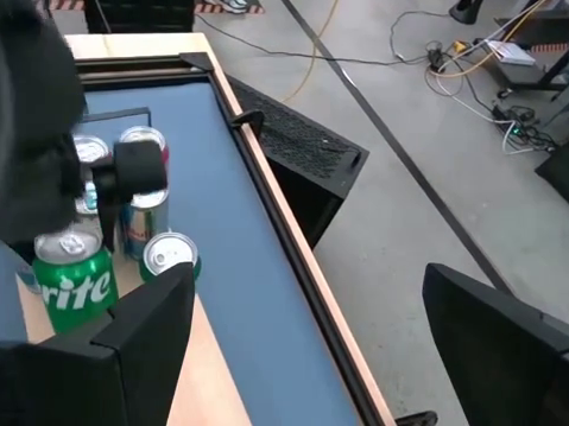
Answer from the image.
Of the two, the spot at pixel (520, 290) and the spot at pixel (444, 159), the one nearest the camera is the spot at pixel (520, 290).
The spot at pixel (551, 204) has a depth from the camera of 2.30 meters.
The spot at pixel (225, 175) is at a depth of 0.69 meters.
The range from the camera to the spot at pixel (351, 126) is 2.26 meters.
